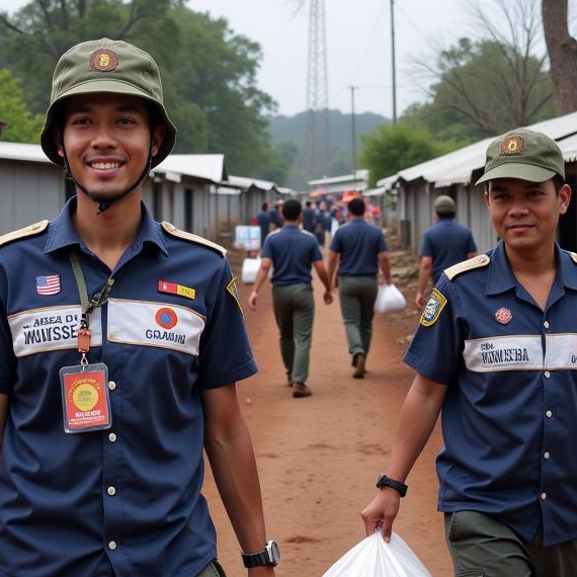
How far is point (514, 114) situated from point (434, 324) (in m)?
50.1

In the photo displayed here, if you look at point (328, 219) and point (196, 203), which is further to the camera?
point (328, 219)

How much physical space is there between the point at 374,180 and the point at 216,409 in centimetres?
5499

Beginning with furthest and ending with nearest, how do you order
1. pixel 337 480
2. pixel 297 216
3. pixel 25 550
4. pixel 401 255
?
pixel 401 255 > pixel 297 216 > pixel 337 480 > pixel 25 550

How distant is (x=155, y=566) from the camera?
9.31 ft

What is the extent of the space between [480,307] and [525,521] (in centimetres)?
66

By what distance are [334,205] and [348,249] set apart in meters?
45.0

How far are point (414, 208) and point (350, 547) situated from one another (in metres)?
31.5

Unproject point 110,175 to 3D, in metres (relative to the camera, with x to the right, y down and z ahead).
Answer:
(-0.39, -0.25, 3.00)

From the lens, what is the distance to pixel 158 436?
9.54 ft

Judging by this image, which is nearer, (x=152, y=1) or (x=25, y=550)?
(x=25, y=550)

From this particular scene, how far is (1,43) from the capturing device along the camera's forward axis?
2412 inches

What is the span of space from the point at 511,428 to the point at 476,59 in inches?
2537

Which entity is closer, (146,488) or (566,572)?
(146,488)

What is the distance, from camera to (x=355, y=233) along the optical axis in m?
14.8

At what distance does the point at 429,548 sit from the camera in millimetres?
8017

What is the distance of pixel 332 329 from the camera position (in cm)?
2206

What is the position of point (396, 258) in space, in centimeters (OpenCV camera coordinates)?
(295, -81, 3665)

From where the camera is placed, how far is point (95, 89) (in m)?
2.96

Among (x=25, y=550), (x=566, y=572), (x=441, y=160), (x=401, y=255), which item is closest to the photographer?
(x=25, y=550)

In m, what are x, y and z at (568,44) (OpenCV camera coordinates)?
(5.54, -4.83, 26.62)

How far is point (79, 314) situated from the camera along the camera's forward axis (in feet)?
9.62

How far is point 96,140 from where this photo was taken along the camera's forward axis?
3013 mm
